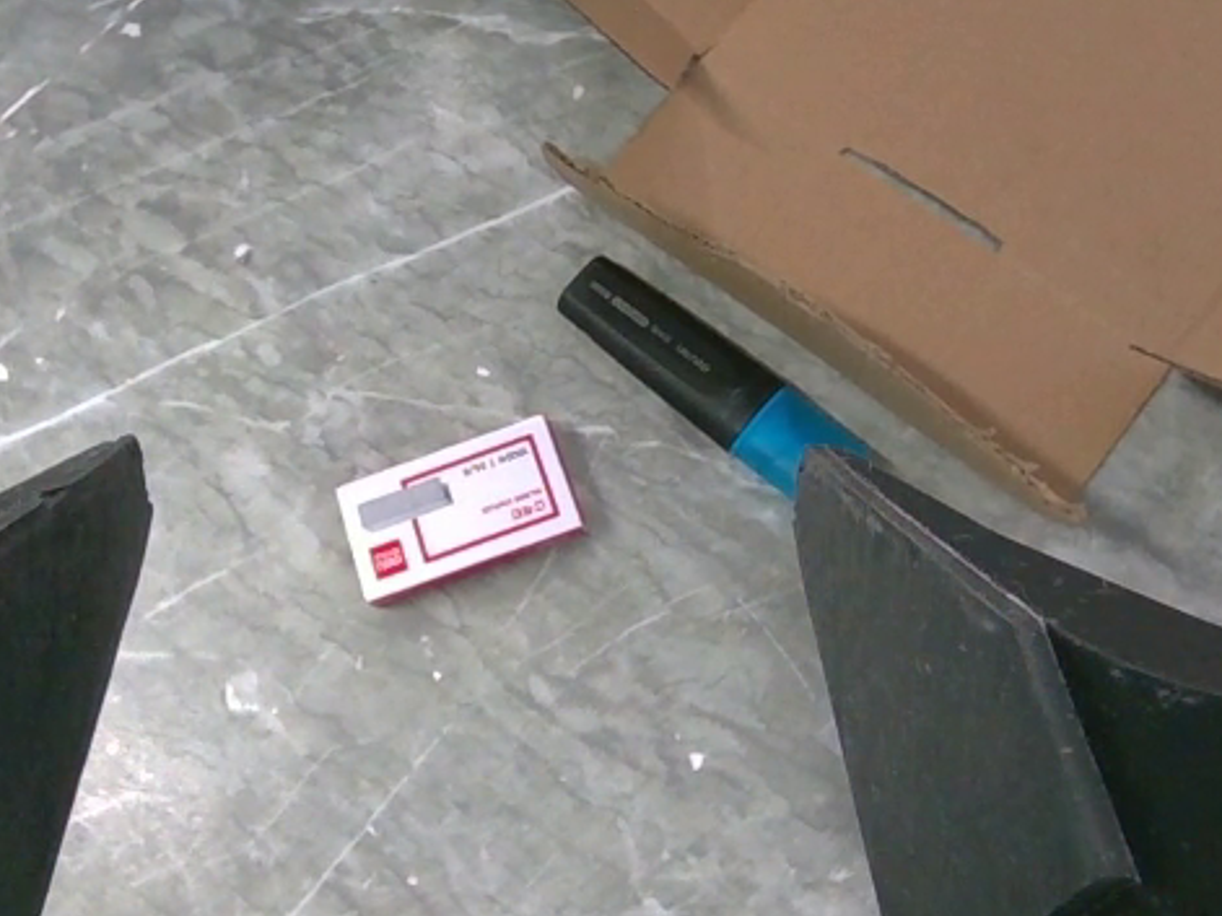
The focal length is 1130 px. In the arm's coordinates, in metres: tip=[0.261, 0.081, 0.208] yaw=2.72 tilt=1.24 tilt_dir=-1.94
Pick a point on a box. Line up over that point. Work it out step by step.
Box: pixel (1114, 55)
Spot straight below the gripper: (587, 640)
Gap right in the picture ~ 0.182 m
Gap up in the picture ~ 0.188 m
Picture right, in the arm's axes = (cos(yaw), sin(yaw)) = (cos(2.72), sin(2.72)) = (-0.912, 0.409)
Picture up, in the arm's axes = (-sin(yaw), cos(yaw)) = (-0.409, -0.912)
Move = gap right * picture right + gap up * picture up = 0.182 * (-0.912, 0.409) + 0.188 * (-0.409, -0.912) = (-0.243, -0.097) m
Goal = tip + move = (0.261, 0.081) + (-0.243, -0.097) = (0.018, -0.016) m
Length of the move = sqrt((-0.243)**2 + (-0.097)**2) = 0.262 m
Lined up to begin with (within 0.02 m)? 0.262 >= 0.02, so no
